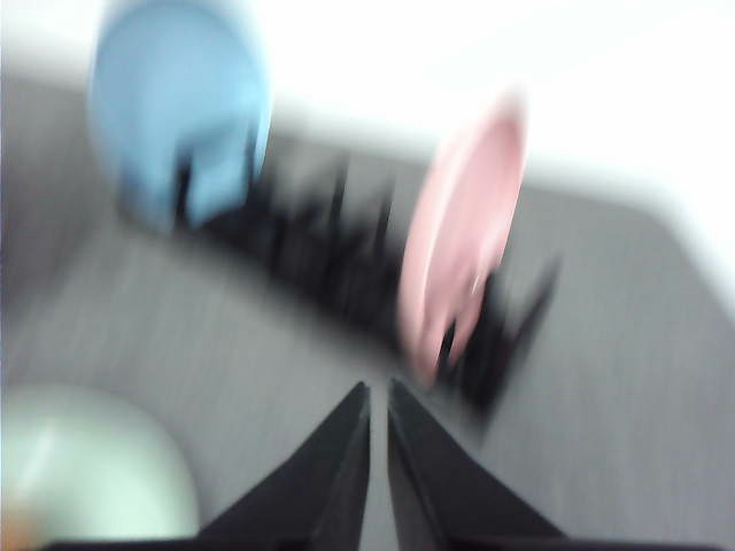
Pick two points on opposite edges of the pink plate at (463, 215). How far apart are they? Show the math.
Actual size: about 19.3 cm
Edge pixels: (418, 375), (494, 109)
Size in pixels = sqrt((494 - 418)^2 + (375 - 109)^2) = 277 px
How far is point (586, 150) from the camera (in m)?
0.76
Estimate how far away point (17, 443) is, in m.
0.31
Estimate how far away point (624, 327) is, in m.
0.54
